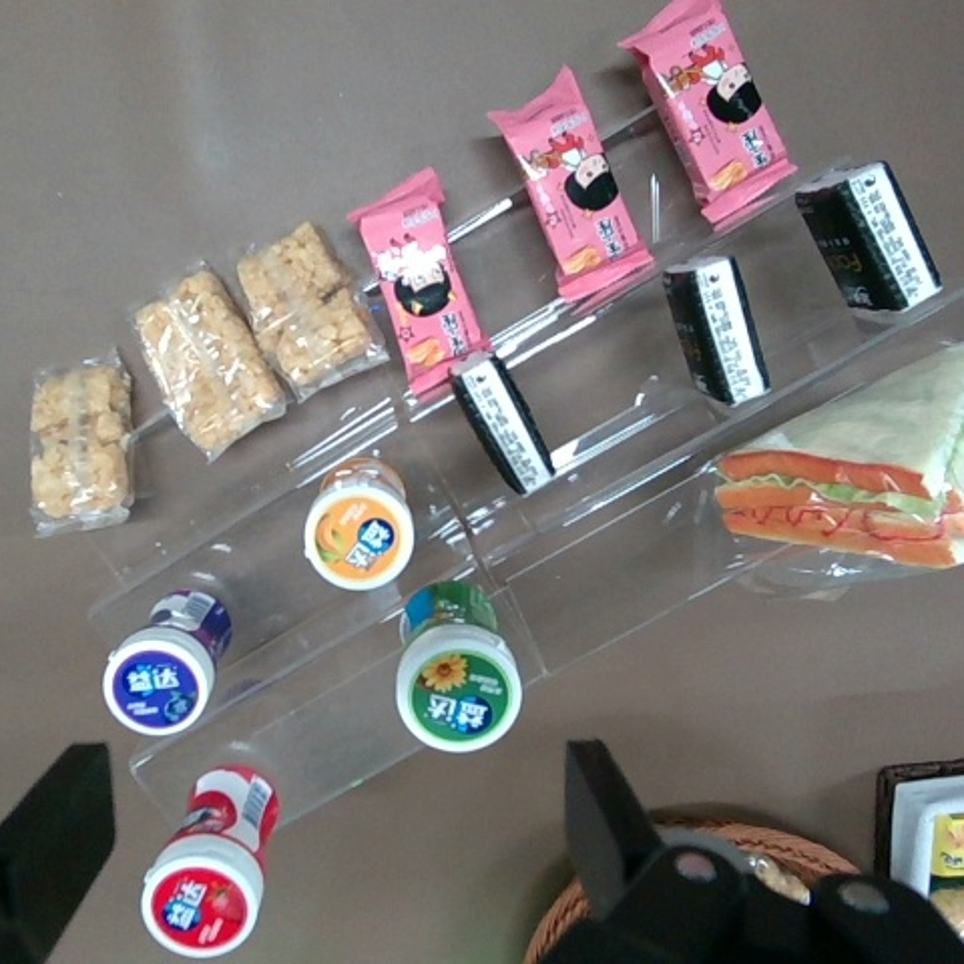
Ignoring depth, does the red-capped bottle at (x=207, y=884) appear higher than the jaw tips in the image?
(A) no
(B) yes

A

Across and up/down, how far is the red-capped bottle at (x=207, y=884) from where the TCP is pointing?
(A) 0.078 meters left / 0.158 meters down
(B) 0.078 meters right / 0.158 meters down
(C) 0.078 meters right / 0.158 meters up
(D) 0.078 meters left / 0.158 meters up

A

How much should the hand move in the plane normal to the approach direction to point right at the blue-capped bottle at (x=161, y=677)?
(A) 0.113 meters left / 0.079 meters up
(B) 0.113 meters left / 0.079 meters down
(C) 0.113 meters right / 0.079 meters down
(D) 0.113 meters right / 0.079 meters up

B

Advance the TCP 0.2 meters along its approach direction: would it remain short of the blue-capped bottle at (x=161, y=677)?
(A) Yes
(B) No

A

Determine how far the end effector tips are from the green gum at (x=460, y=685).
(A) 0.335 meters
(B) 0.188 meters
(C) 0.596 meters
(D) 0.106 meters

B

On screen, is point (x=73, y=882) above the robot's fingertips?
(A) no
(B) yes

A

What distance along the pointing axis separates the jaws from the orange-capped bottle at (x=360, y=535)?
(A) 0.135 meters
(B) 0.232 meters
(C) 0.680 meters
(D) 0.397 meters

B

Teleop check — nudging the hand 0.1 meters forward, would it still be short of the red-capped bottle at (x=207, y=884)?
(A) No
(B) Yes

B

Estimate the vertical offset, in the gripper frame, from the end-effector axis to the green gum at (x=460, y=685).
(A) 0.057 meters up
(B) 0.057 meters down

B

